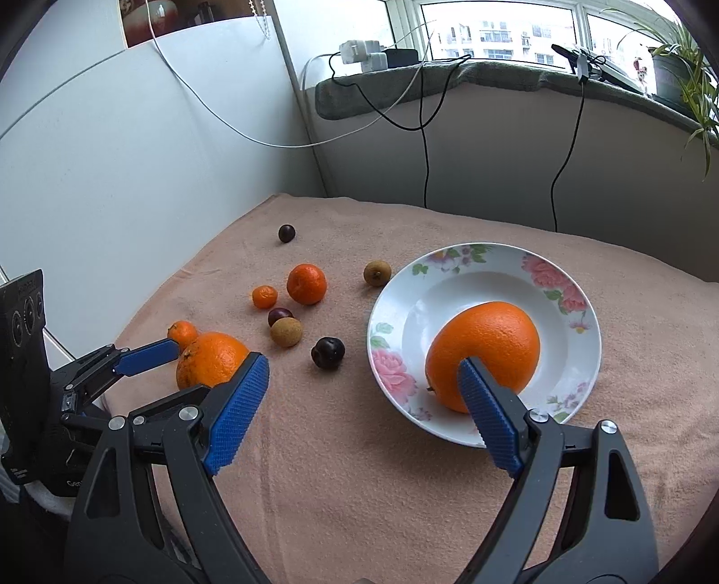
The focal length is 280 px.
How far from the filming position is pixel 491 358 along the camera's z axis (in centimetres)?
12.7

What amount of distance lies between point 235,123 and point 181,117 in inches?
4.25

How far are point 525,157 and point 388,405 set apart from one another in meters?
0.400

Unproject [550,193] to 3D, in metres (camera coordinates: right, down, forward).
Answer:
(0.304, -0.146, 0.352)

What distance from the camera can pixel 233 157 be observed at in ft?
1.360

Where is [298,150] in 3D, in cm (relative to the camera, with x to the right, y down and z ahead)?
(-13.5, -28.8, 53.8)

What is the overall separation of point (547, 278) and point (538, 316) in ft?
0.115

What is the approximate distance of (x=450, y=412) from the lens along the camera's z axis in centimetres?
15.1

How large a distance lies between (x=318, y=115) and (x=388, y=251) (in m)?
0.384

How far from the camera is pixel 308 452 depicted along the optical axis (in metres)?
0.167

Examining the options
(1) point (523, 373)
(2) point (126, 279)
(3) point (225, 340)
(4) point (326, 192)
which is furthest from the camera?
(4) point (326, 192)

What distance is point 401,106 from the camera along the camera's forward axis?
0.397 m

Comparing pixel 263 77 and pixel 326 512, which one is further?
pixel 263 77

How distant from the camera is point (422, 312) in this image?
8.85 inches

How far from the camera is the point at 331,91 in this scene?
1.431 feet

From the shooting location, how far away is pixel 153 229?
326 mm

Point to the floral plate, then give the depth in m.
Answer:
(562,288), 0.186 m

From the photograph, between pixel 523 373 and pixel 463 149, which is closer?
pixel 523 373
